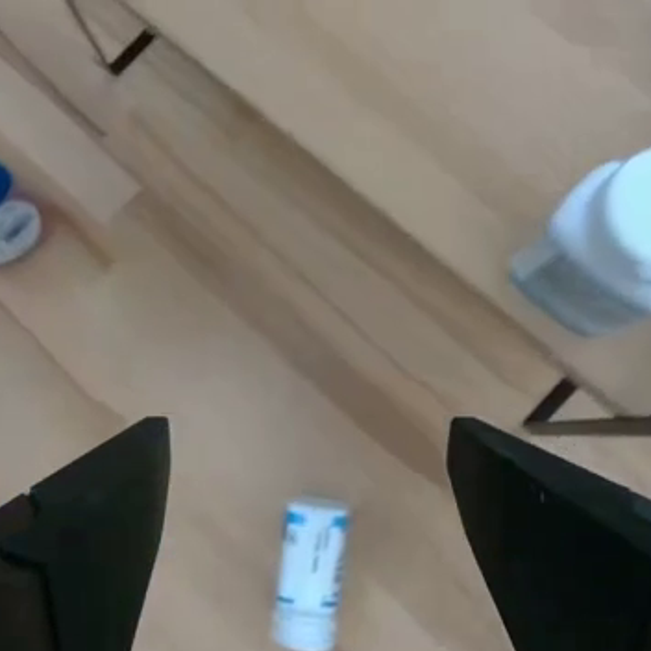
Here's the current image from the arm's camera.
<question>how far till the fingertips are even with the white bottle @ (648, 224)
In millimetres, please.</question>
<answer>81 millimetres</answer>
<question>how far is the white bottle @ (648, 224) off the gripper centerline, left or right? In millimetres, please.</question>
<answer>104 millimetres to the right</answer>
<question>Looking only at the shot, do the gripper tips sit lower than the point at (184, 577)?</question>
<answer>No</answer>
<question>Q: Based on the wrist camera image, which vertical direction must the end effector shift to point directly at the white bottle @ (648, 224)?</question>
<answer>Up</answer>
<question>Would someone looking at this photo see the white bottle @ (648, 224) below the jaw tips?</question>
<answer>No</answer>
